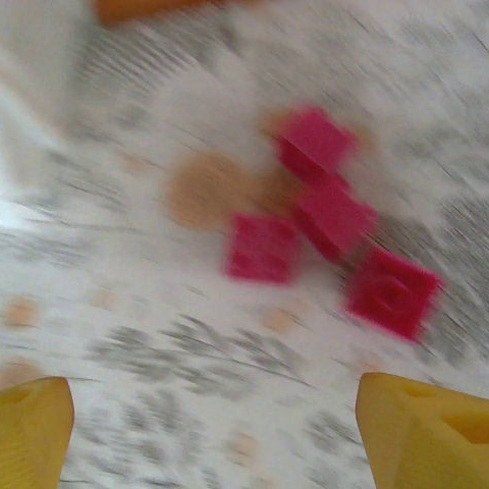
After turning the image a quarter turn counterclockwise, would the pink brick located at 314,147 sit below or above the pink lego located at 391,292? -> below
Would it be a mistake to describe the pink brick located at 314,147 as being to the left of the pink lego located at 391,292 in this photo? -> no
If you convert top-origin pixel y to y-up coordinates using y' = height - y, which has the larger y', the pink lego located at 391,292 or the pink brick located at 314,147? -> the pink brick
